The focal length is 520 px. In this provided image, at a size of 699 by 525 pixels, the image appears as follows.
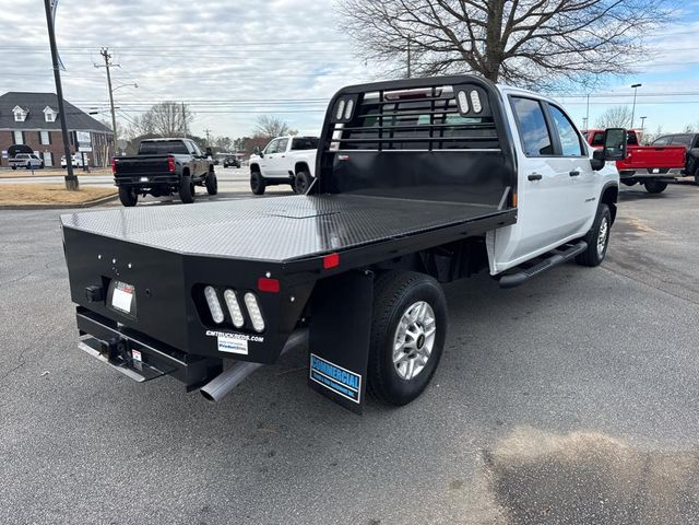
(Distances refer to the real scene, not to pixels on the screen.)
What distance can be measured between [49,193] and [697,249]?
17251mm

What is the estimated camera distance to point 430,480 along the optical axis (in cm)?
262

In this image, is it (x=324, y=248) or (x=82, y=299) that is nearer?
(x=324, y=248)

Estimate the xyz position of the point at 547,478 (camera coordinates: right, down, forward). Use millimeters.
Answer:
(993, 1081, 2627)

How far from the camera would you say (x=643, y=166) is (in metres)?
15.7

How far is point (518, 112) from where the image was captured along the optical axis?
4.63m

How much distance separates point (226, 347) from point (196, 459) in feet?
2.55

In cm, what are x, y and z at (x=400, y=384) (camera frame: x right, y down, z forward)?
(31, 74, 319)

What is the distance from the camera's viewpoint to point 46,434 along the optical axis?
302cm

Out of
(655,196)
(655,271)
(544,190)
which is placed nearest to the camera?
(544,190)

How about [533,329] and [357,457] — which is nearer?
[357,457]

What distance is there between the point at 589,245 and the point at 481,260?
2713 millimetres

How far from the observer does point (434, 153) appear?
4.70 metres

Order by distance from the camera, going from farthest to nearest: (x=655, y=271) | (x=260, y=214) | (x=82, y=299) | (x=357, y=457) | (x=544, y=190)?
(x=655, y=271) → (x=544, y=190) → (x=260, y=214) → (x=82, y=299) → (x=357, y=457)

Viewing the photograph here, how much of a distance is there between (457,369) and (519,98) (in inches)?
98.9

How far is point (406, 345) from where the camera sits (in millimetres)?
3211

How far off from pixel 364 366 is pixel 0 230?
1052cm

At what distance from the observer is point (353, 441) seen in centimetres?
296

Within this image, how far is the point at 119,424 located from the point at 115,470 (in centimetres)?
48

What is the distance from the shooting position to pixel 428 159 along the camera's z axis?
4754mm

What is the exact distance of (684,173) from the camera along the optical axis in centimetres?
1741

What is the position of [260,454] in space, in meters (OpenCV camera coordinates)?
(-0.48, 1.04, 2.85)

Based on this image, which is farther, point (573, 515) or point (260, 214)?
point (260, 214)
